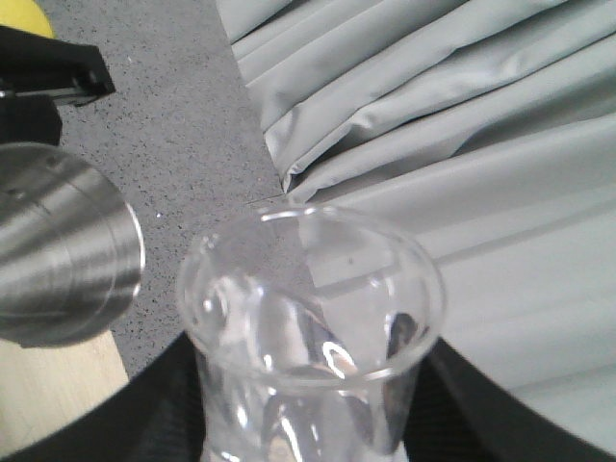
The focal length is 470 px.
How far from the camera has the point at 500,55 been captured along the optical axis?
0.487 meters

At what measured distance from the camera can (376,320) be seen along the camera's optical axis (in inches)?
4.24

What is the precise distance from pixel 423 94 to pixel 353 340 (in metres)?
0.446

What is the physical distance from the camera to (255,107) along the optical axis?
610mm

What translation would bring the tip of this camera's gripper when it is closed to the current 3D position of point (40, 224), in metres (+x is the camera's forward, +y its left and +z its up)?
(0.002, 0.068, 0.031)

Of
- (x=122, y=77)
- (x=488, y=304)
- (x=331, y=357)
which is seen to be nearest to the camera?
(x=331, y=357)

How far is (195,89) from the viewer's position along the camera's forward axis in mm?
513

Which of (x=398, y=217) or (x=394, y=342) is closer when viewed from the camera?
(x=394, y=342)

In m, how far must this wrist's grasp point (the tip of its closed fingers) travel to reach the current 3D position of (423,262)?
0.182

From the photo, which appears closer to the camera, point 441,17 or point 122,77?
point 122,77

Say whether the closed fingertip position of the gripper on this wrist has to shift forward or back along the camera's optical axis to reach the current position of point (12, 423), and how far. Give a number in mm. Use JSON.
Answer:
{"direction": "forward", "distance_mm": 129}

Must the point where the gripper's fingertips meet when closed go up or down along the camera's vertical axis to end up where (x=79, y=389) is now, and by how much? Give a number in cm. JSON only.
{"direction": "down", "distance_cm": 6.9}

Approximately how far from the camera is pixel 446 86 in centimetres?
49.5

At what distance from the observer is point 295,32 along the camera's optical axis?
57.0cm

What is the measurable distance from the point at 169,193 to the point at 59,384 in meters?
0.195

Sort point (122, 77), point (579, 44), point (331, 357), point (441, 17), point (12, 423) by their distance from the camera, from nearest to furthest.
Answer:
point (331, 357), point (12, 423), point (122, 77), point (579, 44), point (441, 17)

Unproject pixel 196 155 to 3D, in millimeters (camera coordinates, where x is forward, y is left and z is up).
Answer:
(480, 117, 66)

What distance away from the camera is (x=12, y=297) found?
0.120m

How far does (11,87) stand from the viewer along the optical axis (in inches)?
6.02

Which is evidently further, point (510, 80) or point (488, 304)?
point (488, 304)

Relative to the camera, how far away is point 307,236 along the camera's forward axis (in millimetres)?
102

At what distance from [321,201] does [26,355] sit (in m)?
0.393

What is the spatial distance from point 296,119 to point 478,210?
0.247 metres

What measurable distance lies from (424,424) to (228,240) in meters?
0.053

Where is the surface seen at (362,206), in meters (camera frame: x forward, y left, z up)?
(0.569, -0.061, 0.017)

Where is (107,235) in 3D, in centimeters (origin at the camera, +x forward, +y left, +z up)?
(12.2, 5.2, -0.4)

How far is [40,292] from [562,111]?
1.653 ft
